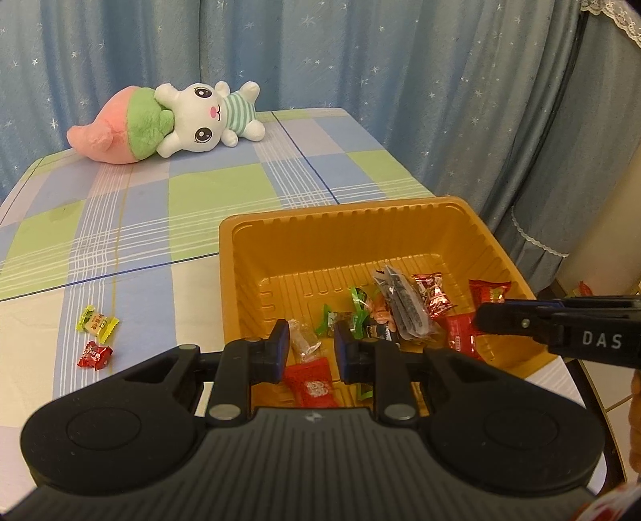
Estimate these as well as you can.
The spot at pixel (487, 223) or the red packet at (313, 385), farther from camera? Tell me briefly.
The spot at pixel (487, 223).
The yellow-green candy at (98, 325) or the spot at pixel (166, 263), farther from camera? Tell me briefly.
The spot at pixel (166, 263).
The orange plastic tray at (345, 213) or the spot at pixel (548, 224), farther from camera? Tell me briefly.
The spot at pixel (548, 224).
The spot at pixel (439, 306) or the red candy at (94, 355), farther from camera? Tell me briefly.
The spot at pixel (439, 306).
The spot at pixel (252, 291) or the spot at pixel (455, 154), farther from camera? Tell me briefly.
The spot at pixel (455, 154).
Estimate the camera's range to the spot at pixel (210, 295). Report lengths in mm. Tell me briefly.
Estimated at 288 mm.
